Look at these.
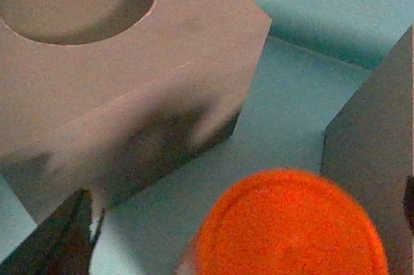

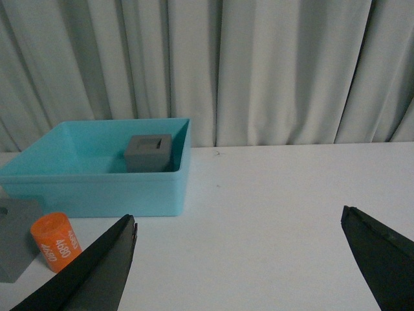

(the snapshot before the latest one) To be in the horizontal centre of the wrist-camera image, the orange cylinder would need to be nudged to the left.
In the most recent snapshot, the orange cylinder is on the left.
